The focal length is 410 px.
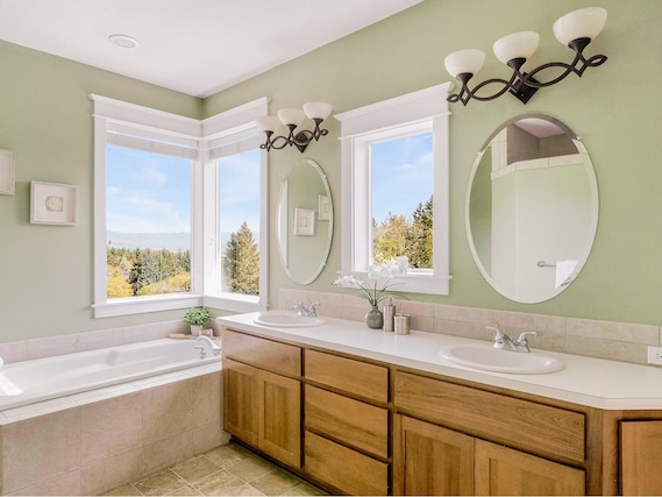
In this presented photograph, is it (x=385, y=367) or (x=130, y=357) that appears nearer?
(x=385, y=367)

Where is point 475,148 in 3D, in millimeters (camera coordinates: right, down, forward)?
(775, -539, 2233)

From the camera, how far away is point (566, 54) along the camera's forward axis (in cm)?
194

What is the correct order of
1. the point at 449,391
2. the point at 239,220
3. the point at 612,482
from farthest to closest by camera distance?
the point at 239,220
the point at 449,391
the point at 612,482

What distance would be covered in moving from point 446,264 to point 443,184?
17.8 inches

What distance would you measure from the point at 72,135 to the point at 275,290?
1.97m

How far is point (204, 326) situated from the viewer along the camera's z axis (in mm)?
3809

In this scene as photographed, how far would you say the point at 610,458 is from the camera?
4.48 feet

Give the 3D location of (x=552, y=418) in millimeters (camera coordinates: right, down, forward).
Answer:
(773, 595, 1460)

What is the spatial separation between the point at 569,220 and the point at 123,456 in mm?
2695

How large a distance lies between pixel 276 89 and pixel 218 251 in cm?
164

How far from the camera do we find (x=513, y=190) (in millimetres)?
2122

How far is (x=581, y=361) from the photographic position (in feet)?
5.88

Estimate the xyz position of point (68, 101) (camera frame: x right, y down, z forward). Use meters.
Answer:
(-2.02, -1.12, 3.10)

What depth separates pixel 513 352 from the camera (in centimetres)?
191

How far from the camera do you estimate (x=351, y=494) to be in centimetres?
204

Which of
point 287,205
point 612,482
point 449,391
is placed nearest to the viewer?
point 612,482

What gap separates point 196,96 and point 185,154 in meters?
0.57

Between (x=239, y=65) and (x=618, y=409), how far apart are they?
10.5 feet

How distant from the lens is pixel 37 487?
80.3 inches

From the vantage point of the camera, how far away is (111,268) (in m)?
3.42

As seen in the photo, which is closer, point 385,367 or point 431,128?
point 385,367
